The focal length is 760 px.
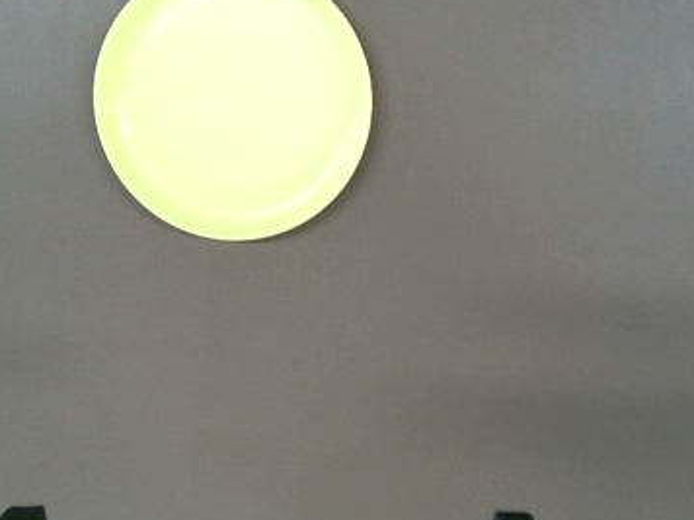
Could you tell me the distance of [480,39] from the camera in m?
0.506

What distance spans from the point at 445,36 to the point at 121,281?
0.931 ft

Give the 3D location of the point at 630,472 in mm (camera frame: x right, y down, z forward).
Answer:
(213, 159, 570)

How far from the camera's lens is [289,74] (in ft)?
1.652

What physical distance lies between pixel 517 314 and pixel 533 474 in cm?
12.6

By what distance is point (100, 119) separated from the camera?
1.645ft

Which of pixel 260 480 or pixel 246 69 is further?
pixel 260 480

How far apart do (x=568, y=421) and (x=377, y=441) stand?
142 millimetres

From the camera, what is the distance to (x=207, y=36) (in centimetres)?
49.8

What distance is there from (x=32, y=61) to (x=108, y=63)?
0.058 m

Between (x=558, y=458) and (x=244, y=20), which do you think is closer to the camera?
(x=244, y=20)

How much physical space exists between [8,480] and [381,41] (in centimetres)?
43.0

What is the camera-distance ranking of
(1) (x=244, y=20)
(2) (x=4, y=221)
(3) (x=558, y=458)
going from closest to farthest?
(1) (x=244, y=20), (2) (x=4, y=221), (3) (x=558, y=458)

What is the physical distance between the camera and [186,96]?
507 millimetres

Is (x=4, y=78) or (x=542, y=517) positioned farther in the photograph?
(x=542, y=517)

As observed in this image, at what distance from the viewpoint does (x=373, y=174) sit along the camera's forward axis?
524mm

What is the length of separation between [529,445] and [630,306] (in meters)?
0.126

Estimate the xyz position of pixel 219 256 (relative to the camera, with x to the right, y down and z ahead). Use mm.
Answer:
(-91, -3, 536)

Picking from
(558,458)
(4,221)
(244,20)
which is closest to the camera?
(244,20)

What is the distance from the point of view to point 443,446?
56.6 centimetres

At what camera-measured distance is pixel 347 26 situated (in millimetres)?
490

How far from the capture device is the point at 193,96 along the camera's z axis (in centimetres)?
50.7

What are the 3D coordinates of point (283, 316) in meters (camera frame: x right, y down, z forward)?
(-0.046, 0.041, 0.545)
